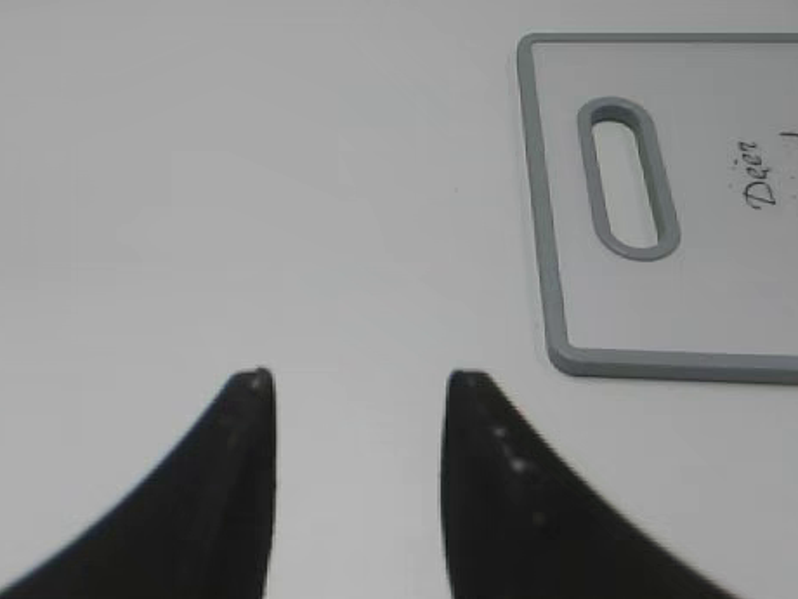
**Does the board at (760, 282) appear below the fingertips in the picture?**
no

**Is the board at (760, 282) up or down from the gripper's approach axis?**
down

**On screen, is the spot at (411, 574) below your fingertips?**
yes

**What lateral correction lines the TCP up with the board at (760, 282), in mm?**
187 millimetres right

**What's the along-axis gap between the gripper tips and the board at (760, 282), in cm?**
25.5 centimetres

